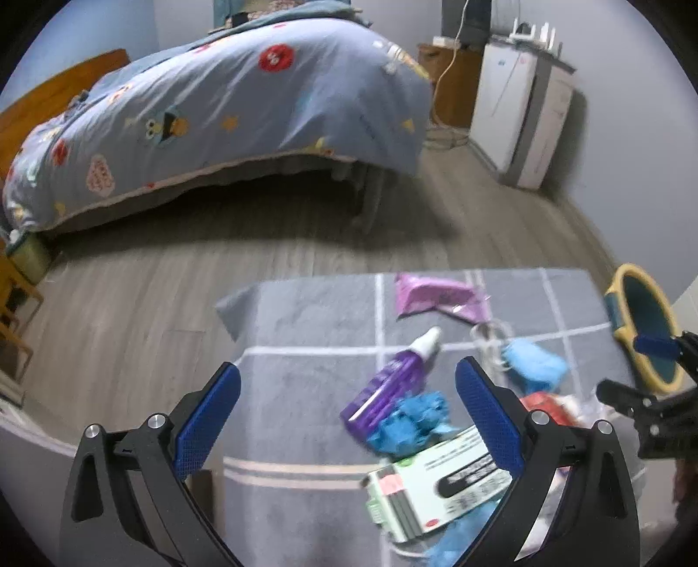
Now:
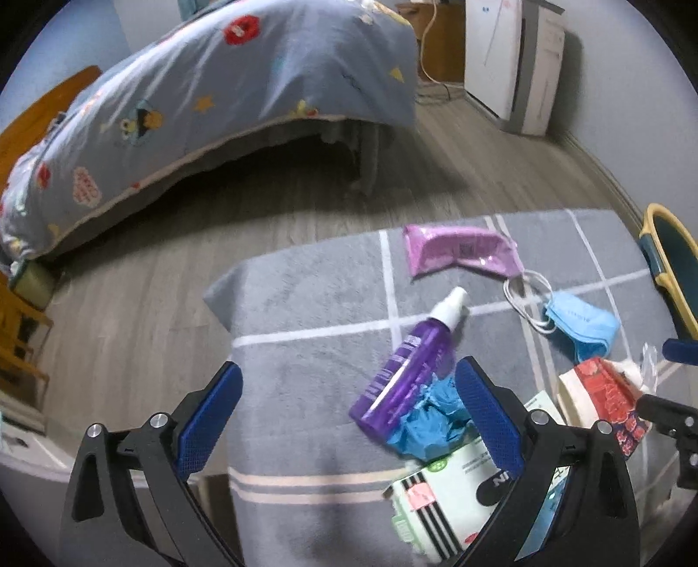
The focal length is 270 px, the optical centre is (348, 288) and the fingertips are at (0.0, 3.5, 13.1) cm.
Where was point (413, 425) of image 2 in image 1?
[389, 427]
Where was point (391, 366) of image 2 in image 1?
[375, 383]
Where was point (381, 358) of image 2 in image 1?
[367, 376]
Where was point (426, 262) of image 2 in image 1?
[411, 305]
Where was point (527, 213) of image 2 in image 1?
[503, 270]
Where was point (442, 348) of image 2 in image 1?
[416, 373]
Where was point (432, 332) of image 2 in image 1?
[409, 360]
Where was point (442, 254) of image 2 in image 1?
[424, 300]
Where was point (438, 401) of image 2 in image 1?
[410, 411]
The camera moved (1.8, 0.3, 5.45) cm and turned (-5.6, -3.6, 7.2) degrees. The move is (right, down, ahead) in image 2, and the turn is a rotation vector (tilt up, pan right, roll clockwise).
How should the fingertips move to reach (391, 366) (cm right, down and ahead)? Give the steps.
Match in image 1: (375, 383)
Lens distortion: too large to triangulate
Estimated depth: about 16.9 cm
Right of the camera: about 2.8 cm
Down from the camera: about 5.1 cm
From the fingertips = (right, down, depth) - fingertips = (2.8, 5.1, 16.9) - (0.0, 3.5, 13.1) = (2.8, 1.6, 3.8) cm
If I closed now, would that point be between the fingertips? no
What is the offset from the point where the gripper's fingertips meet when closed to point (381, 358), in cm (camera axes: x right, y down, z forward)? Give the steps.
Match in image 1: (367, 376)
Lens distortion: too large to triangulate
Estimated depth: about 19.8 cm
Right of the camera: about 2.5 cm
Down from the camera: about 5.3 cm
From the fingertips = (right, down, depth) - fingertips = (2.5, 5.3, 19.8) - (0.0, 3.5, 13.1) = (2.5, 1.8, 6.7) cm
If I closed now, would that point be between the fingertips? no
